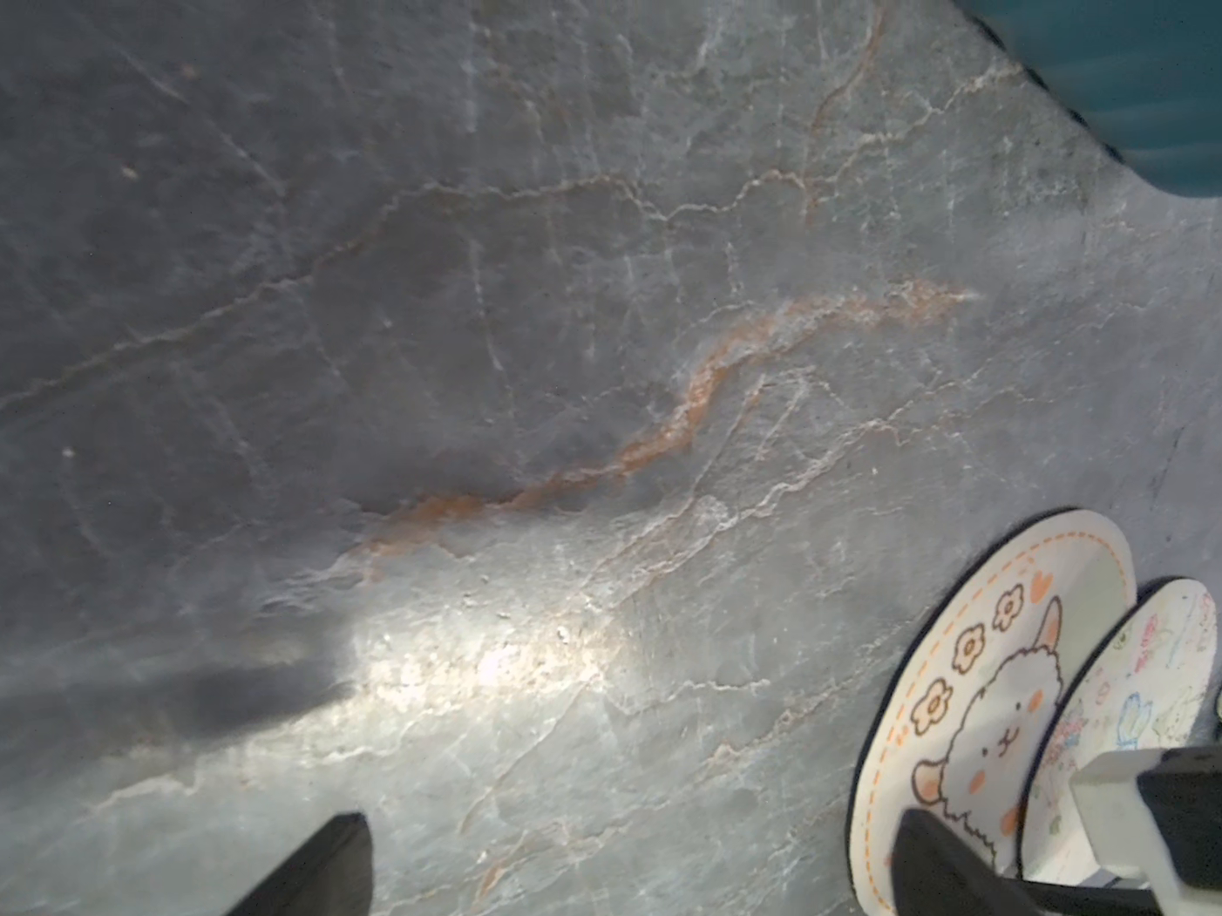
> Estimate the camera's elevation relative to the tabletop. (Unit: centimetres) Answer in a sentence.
It's 11.4 centimeters up.
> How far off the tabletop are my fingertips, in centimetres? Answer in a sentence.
The tips are 4.6 centimeters up.
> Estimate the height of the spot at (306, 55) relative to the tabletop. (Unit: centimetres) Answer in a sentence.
Its height is 0.0 centimeters.
